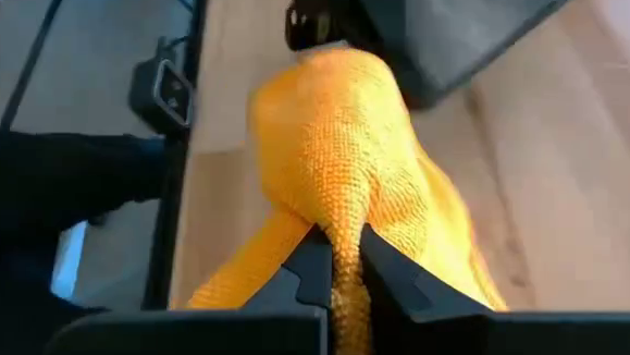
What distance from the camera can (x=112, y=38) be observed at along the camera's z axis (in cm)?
181.5

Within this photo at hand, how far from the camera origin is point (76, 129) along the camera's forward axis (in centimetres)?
156.6

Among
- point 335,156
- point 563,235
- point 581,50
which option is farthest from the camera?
point 581,50

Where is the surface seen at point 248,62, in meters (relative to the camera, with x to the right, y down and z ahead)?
(-0.066, -0.114, 0.349)

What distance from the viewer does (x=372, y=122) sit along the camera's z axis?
123 mm

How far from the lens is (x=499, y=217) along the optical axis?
0.229 m

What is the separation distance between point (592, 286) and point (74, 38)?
2385 millimetres

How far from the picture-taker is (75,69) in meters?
1.768

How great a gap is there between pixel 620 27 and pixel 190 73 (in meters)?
0.375

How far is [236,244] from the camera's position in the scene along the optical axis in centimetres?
26.4

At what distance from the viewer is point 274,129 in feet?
0.409

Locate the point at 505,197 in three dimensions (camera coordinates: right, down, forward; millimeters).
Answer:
(128, 14, 234)

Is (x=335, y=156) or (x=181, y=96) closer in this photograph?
(x=335, y=156)

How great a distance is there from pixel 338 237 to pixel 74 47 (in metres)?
2.300

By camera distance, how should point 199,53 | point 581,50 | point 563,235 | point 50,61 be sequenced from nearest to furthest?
1. point 563,235
2. point 581,50
3. point 199,53
4. point 50,61

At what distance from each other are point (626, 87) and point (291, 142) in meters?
0.272

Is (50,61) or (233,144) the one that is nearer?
(233,144)

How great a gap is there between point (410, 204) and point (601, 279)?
0.170 metres

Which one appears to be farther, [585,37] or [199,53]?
[199,53]

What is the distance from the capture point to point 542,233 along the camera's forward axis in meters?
0.219

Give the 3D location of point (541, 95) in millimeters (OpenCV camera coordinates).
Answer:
(170, -62, 262)

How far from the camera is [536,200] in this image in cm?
22.9

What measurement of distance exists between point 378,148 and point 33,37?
2.601 m
